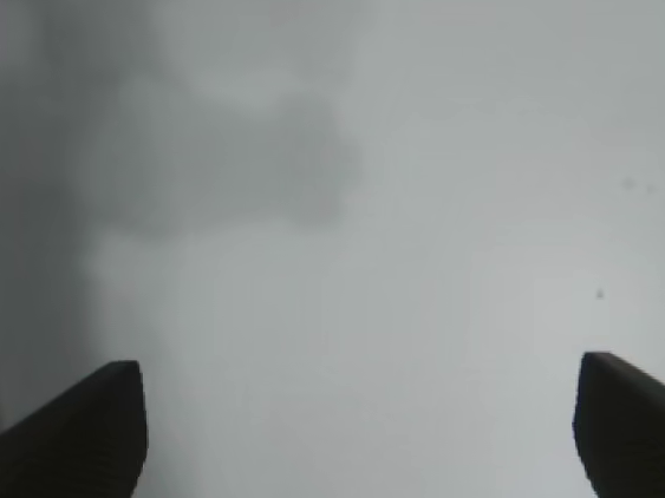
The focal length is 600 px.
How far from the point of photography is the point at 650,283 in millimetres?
304

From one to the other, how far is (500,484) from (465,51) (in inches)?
8.88

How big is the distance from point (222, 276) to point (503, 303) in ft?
0.483

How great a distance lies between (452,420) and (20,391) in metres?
0.233

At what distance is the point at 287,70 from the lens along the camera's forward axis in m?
0.307

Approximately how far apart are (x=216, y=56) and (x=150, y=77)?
3.6 centimetres

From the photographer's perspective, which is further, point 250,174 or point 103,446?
point 250,174

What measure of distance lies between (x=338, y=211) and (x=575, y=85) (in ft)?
0.436

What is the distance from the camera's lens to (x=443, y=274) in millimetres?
312

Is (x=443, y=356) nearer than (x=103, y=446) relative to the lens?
No

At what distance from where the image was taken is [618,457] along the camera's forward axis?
0.343ft

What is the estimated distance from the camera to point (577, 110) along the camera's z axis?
0.298 meters

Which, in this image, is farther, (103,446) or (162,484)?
(162,484)

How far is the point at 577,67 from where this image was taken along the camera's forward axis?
0.296 m

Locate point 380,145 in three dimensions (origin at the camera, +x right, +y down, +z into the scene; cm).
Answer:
(2.5, -5.3, 30.7)

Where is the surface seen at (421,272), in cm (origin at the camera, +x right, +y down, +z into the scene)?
(4.6, 1.2, 31.3)

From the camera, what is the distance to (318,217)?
314mm

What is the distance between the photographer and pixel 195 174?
1.038 ft

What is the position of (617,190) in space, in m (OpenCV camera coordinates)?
(0.142, -0.029, 0.300)

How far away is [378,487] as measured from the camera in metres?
0.327

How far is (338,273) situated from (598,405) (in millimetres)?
211
